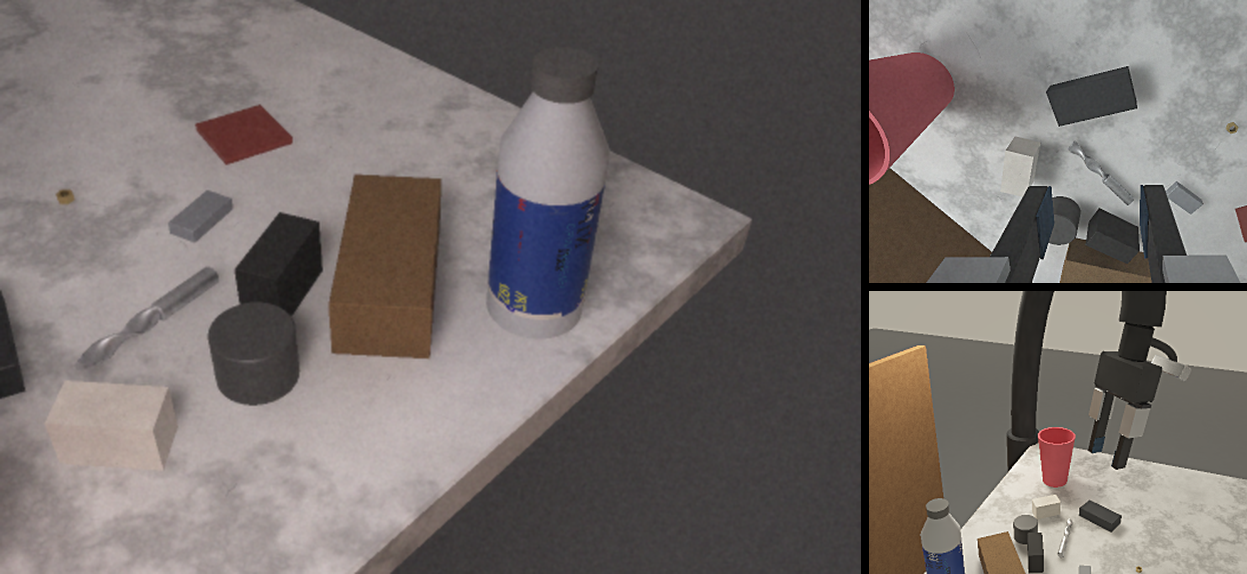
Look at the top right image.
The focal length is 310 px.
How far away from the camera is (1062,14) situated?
269 mm

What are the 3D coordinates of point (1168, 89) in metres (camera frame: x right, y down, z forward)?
(0.104, -0.048, 0.280)

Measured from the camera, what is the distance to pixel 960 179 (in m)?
0.374

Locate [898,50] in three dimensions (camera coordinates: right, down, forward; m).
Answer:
(-0.140, -0.081, 0.315)

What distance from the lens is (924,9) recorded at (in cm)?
29.2

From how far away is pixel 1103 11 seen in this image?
10.29 inches

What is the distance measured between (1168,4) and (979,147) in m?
0.232

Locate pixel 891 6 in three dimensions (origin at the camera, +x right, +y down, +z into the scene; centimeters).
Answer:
(-13.6, -11.4, 29.7)

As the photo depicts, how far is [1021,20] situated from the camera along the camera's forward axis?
279mm

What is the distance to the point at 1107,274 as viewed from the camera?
0.354m

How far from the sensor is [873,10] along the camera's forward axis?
0.302 metres

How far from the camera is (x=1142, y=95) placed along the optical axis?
287 millimetres

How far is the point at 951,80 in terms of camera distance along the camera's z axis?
315 mm
